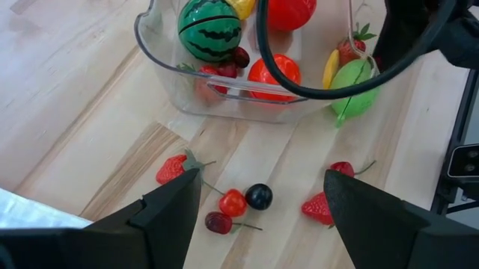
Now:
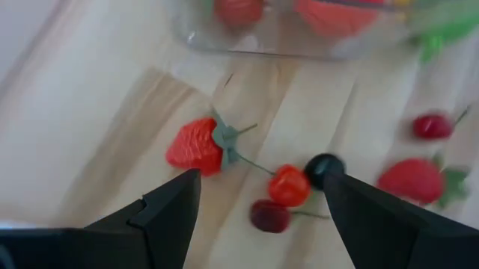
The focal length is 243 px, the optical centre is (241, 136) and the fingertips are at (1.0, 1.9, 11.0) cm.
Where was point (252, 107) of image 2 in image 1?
[216, 150]
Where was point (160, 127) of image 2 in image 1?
[155, 158]
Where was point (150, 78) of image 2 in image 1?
[153, 127]
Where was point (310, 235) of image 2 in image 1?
[248, 241]
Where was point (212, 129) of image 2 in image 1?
[183, 161]
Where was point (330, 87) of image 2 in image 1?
[271, 141]
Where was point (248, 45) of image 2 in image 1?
[217, 112]
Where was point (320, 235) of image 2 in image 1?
[256, 241]
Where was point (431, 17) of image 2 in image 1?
[335, 103]
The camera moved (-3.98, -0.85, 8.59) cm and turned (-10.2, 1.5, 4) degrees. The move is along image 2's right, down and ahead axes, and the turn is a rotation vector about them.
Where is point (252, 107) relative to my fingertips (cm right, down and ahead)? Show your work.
In image 1: (216, 150)
Lens distortion: small
Without the rotation = (216, 150) rotated by (10.2, -1.5, -4) degrees = (209, 109)
Disparity in x = 209 - 252 = -43 px
Pixels from centre = 209 - 241 = -32 px
Depth = (focal length · move right - pixels from centre · move ahead) / disparity = (243 · (-3.98) - (-32) · 8.59) / (-43) = (-967.14 - (-274.88)) / (-43) = -692.26 / (-43) = 16.1 cm
Right of the camera = (x - centre x) · depth / focal length = (252 - 241) · 16.1 / 243 = 0.7 cm
Down from the camera = (y - centre y) · depth / focal length = (107 - 136) · 16.1 / 243 = -1.9 cm
From the fingertips = (right, down, depth) - fingertips = (0.7, -1.9, 16.1) - (1.0, 1.9, 11.0) = (-0.3, -3.8, 5.1) cm
If I closed now, would that point be between the fingertips? no
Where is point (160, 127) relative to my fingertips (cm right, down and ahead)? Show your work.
In image 1: (155, 158)
Lens distortion: small
Without the rotation = (155, 158) rotated by (10.2, -1.5, -4) degrees = (148, 121)
Disparity in x = 148 - 160 = -12 px
Pixels from centre = 148 - 241 = -93 px
Depth = (focal length · move right - pixels from centre · move ahead) / disparity = (243 · (-3.98) - (-93) · 8.59) / (-12) = (-967.14 - (-798.87)) / (-12) = -168.27 / (-12) = 14.0 cm
Right of the camera = (x - centre x) · depth / focal length = (160 - 241) · 14.0 / 243 = -4.7 cm
Down from the camera = (y - centre y) · depth / focal length = (127 - 136) · 14.0 / 243 = -0.5 cm
From the fingertips = (right, down, depth) - fingertips = (-4.7, -0.5, 14.0) - (1.0, 1.9, 11.0) = (-5.7, -2.4, 3.0) cm
If I closed now, would that point be between the fingertips? no
